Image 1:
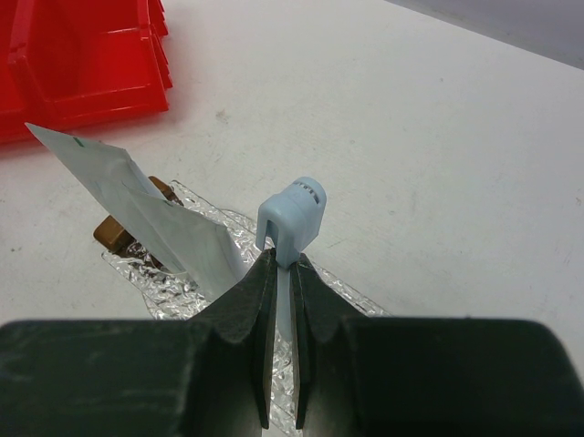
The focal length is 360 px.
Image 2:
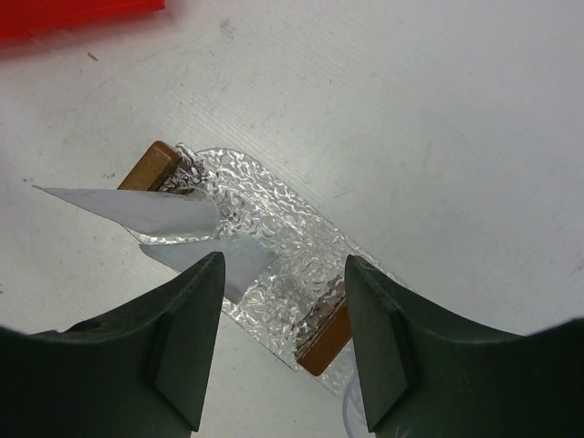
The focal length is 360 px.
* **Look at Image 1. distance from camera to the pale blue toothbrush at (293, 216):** 12.1 centimeters
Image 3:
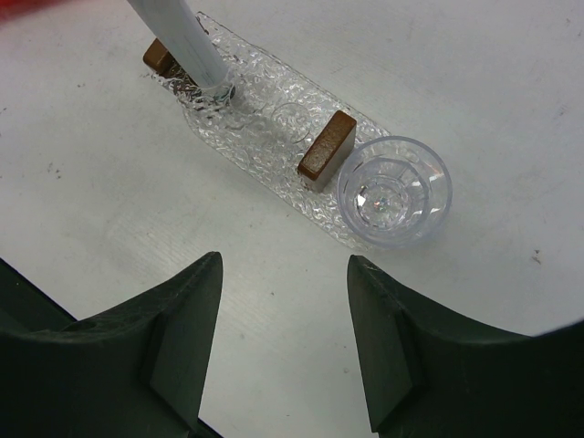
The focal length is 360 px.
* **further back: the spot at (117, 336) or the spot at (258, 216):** The spot at (258, 216)
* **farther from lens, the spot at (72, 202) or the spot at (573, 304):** The spot at (72, 202)
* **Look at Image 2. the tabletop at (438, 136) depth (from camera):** 32.0 centimeters
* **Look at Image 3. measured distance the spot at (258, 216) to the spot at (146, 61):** 17.5 centimeters
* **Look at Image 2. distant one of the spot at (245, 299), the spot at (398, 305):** The spot at (245, 299)
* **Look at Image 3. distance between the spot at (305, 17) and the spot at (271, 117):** 11.7 centimeters
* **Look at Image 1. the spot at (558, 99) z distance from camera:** 37.3 centimeters
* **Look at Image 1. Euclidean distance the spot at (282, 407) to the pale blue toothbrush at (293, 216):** 19.7 centimeters
